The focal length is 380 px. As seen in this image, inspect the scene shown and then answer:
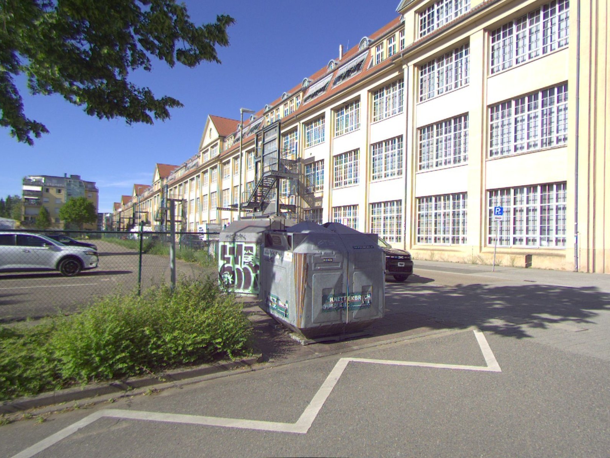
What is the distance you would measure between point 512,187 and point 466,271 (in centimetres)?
896

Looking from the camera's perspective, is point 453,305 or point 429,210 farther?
point 429,210

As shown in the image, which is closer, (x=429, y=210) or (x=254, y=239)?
(x=254, y=239)

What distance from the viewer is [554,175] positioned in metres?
20.6

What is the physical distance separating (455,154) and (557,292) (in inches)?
684

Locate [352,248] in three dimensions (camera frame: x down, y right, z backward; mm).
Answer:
(263, 681, -5338)

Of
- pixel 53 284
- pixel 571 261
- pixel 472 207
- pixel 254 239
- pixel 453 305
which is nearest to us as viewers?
pixel 453 305

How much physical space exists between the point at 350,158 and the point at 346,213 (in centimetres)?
527

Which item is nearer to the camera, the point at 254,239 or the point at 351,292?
the point at 351,292

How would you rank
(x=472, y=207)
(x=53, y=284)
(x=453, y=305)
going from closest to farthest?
1. (x=453, y=305)
2. (x=53, y=284)
3. (x=472, y=207)

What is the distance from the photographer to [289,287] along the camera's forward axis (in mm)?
5080

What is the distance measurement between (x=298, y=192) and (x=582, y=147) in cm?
2994

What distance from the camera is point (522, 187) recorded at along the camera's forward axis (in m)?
22.3

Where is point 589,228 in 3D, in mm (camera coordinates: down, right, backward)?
(-4, 14604, -19051)

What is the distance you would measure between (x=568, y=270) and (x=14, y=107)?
2184 cm

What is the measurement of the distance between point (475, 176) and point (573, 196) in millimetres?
5938

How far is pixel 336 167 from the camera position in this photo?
39.4 meters

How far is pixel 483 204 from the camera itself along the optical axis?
2431 centimetres

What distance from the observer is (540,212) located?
21.5 meters

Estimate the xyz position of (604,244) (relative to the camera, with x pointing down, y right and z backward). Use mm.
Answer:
(732, 15168, -18819)

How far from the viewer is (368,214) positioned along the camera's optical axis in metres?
34.8

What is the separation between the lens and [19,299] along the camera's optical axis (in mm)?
8750

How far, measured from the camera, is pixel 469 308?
25.7ft
